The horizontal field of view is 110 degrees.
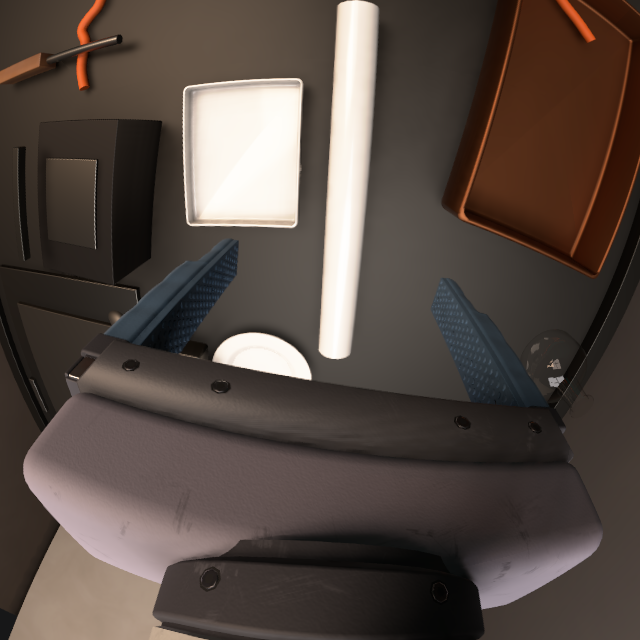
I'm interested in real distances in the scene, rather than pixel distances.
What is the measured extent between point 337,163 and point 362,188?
4.3 cm

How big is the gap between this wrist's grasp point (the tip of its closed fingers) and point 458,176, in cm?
27.2

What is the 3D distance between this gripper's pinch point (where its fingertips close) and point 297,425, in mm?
149

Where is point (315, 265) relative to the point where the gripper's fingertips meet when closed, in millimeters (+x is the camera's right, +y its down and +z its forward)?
(-18, -51, 275)

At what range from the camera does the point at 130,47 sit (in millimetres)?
318

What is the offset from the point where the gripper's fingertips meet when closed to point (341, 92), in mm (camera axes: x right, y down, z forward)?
(13, -234, 115)

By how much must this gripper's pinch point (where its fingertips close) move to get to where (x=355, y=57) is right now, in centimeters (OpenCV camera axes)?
(2.9, -27.0, 8.9)

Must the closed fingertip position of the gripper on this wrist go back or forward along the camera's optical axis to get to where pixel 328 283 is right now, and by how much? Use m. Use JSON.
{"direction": "forward", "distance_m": 0.239}

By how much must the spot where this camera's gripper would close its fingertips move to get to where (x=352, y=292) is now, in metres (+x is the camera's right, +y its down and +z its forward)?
(0.033, -0.009, 0.243)

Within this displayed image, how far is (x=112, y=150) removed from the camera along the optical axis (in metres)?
0.304

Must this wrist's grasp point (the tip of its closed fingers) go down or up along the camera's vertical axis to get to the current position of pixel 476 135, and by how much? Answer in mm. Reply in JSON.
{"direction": "up", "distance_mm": 190}

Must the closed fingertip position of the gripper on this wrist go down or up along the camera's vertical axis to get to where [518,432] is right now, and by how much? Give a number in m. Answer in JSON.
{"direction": "down", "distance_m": 0.058}

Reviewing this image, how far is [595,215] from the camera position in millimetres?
374

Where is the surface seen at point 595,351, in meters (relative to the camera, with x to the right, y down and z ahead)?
(0.532, 0.061, 0.487)

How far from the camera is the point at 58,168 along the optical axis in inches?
12.07

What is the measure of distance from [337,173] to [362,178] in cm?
3.1

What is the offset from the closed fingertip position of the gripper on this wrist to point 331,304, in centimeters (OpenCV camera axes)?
(0.4, 0.7, 25.0)

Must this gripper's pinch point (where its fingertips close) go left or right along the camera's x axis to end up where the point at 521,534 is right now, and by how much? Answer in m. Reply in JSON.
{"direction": "right", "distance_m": 0.027}

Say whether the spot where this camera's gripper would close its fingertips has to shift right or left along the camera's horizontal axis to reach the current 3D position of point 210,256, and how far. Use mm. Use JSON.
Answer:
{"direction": "left", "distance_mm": 69}

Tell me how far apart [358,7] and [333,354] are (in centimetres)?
47.2
